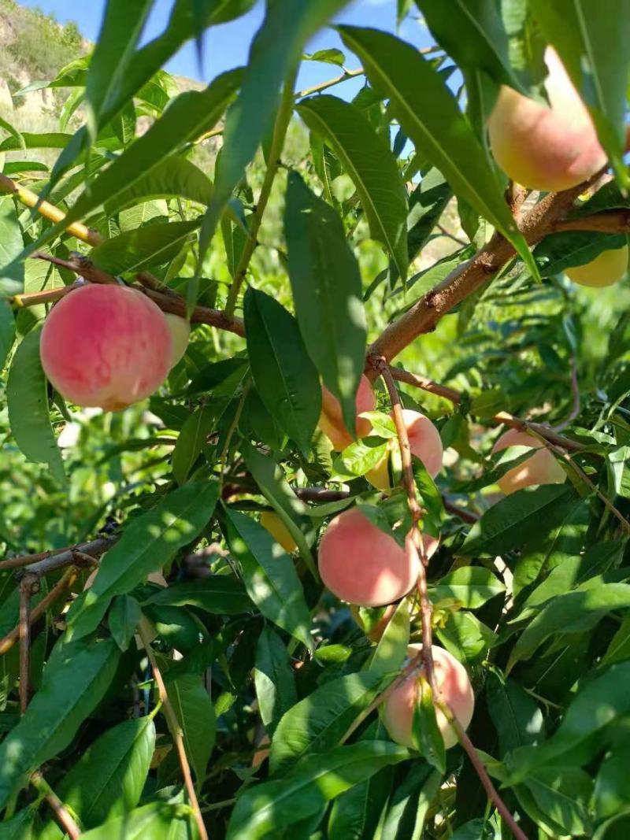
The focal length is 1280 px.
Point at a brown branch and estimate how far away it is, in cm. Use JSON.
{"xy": [471, 275], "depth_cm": 70.2}
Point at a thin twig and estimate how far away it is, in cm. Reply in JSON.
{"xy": [264, 190], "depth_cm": 64.3}
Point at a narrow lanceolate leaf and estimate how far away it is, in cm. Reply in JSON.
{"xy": [325, 293], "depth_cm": 61.5}
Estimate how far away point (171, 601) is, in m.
0.724
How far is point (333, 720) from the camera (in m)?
0.619
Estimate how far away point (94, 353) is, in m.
0.658
